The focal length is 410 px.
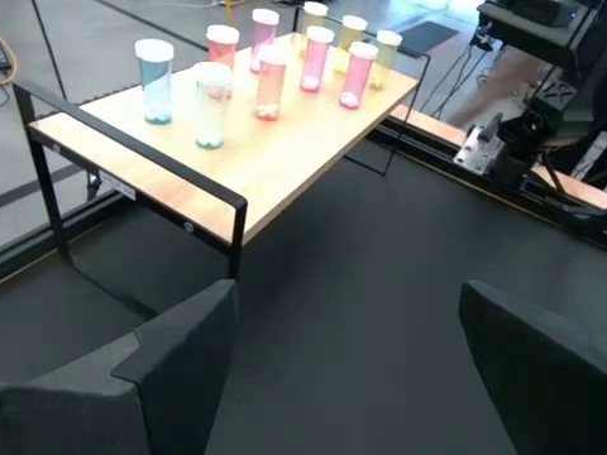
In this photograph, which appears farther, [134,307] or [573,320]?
[573,320]

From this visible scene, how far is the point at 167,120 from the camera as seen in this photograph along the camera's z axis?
35.2cm

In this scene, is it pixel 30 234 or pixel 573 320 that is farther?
pixel 573 320

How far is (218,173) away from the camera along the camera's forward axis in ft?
1.033

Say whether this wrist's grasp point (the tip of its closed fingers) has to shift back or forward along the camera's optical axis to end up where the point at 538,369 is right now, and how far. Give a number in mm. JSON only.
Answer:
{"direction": "back", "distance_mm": 35}

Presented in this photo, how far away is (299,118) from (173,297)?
0.705ft

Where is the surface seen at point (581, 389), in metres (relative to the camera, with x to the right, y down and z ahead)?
(0.044, 0.026, 0.064)

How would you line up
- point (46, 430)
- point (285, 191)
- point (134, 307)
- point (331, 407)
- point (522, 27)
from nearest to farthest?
point (46, 430)
point (285, 191)
point (331, 407)
point (134, 307)
point (522, 27)

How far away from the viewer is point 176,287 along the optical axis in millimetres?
411

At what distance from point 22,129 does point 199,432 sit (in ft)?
7.716

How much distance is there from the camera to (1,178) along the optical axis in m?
1.696

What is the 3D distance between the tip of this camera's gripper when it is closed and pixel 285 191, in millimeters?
211

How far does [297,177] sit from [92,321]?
22.5 cm

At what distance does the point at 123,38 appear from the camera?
114.74 inches

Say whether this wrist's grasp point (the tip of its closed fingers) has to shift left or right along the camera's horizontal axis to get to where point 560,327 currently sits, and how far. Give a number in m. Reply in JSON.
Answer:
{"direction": "right", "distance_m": 0.036}

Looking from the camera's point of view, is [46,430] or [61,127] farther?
[61,127]

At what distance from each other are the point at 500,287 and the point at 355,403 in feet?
0.830

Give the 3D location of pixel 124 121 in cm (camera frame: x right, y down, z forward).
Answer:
(-14.9, -8.8, 34.2)

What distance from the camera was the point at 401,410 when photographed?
14.01 inches

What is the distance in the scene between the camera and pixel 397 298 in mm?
452

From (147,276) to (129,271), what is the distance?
1.9cm

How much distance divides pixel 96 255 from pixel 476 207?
0.512 m

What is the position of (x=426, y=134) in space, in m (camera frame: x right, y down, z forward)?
(0.219, -0.165, 0.724)

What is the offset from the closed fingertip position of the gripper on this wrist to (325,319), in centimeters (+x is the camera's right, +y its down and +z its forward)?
(1.1, 7.3, 30.7)

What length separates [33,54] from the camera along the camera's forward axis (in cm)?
252.4

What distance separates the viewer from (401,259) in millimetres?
501

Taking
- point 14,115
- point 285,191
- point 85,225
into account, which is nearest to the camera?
point 285,191
